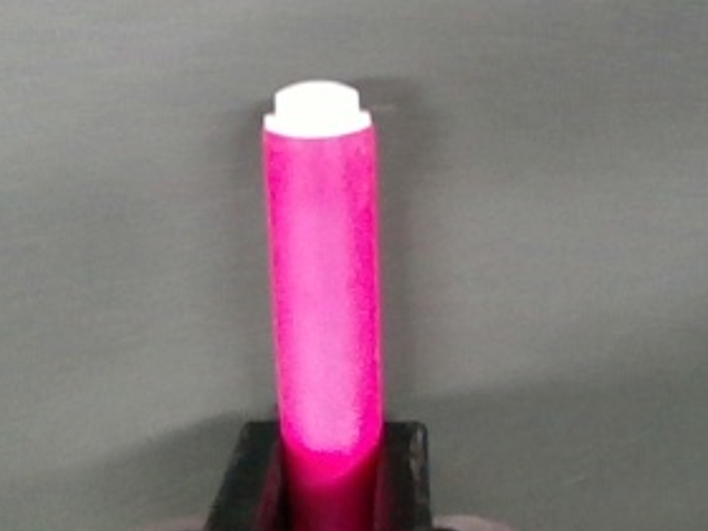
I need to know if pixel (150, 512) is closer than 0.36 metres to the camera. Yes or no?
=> yes
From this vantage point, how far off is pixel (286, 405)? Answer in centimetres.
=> 15.2 centimetres
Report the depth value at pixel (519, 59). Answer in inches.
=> 5.9 inches
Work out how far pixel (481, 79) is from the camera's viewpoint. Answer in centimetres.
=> 15.0 centimetres
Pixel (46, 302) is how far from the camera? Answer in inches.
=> 6.5 inches
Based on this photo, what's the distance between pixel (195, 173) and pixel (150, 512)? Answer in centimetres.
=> 6.2 centimetres
